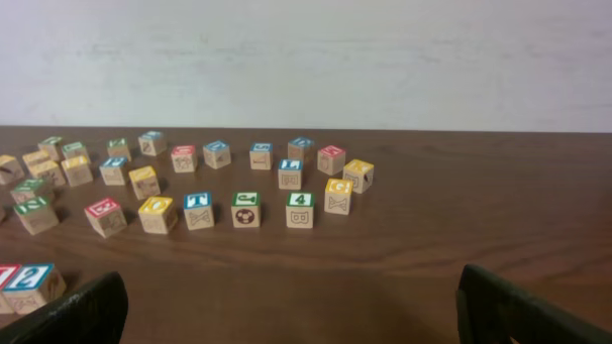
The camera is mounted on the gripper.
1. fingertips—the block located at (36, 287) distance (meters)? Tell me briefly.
Measured at the fingertips, my distance to the block located at (36, 287) is 0.277 metres.
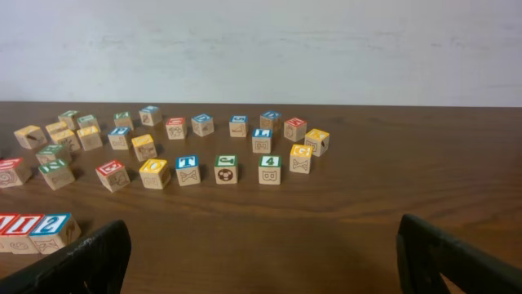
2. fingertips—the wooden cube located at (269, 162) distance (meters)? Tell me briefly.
Measured at the fingertips, my distance to the wooden cube located at (269, 162) is 0.273 metres.
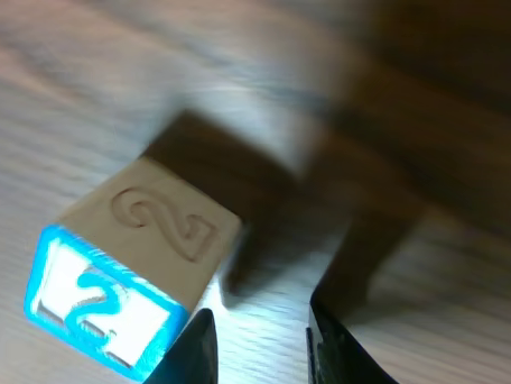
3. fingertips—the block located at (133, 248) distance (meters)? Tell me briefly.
Measured at the fingertips, my distance to the block located at (133, 248) is 0.042 metres.
